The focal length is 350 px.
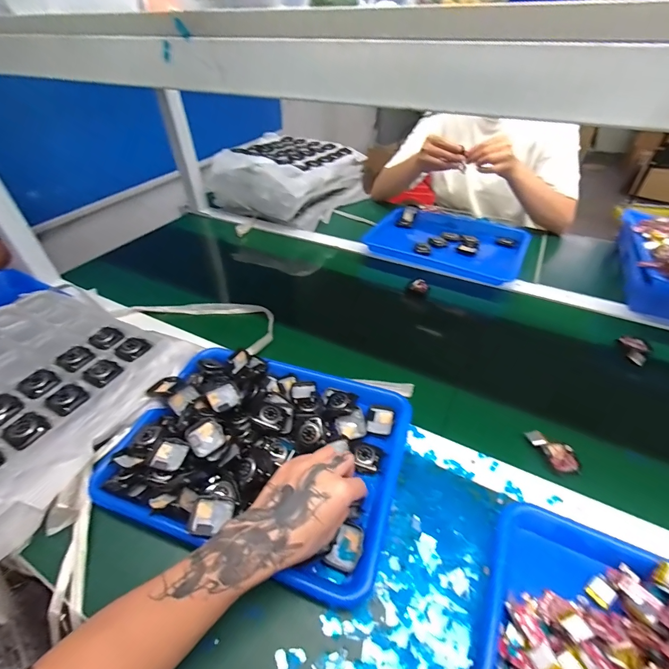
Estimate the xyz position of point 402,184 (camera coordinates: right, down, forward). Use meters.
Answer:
(0.179, -0.394, 0.930)

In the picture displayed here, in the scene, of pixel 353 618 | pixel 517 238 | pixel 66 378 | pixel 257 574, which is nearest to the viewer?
pixel 257 574

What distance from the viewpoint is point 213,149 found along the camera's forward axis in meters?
1.039

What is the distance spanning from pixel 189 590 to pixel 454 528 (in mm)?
267

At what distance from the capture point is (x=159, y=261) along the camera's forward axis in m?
0.953

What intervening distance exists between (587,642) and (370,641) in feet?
0.587

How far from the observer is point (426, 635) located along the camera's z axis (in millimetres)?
319

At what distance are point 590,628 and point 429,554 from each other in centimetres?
13.9

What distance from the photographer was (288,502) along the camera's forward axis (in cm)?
31.7

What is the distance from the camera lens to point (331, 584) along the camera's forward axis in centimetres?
34.5

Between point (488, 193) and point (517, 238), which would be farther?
point (488, 193)

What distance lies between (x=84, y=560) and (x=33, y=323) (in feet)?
1.254

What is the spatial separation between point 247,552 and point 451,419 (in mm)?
316

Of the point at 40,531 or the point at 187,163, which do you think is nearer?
the point at 40,531

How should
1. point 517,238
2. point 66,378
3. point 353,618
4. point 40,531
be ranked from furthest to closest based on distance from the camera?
point 517,238 > point 66,378 > point 40,531 > point 353,618

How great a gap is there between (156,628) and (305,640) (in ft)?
0.420

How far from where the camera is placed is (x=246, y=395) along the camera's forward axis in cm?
46.7

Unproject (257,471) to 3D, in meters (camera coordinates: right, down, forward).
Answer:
(-0.087, 0.155, 0.400)

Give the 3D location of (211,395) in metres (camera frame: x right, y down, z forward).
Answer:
(-0.161, 0.080, 0.462)

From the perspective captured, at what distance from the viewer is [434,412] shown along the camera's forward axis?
0.502m

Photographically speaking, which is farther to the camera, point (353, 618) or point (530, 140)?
point (530, 140)

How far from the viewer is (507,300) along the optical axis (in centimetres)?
80.2

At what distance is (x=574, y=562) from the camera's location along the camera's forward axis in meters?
0.350
